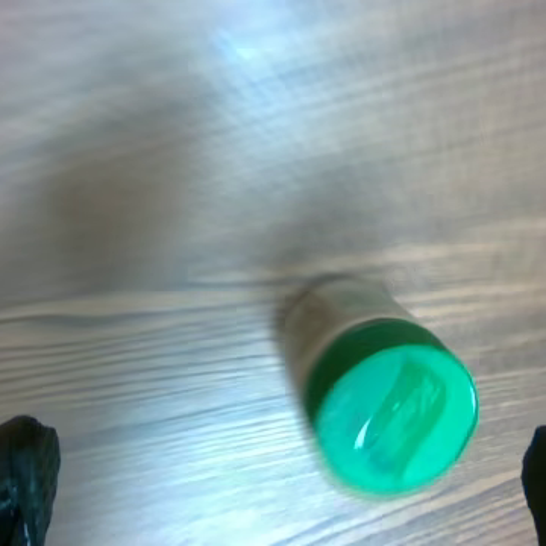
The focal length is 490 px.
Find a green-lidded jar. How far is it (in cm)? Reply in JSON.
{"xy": [387, 392], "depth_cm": 18.4}
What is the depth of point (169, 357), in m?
0.25
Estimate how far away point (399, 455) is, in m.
0.19
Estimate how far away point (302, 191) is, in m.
0.24
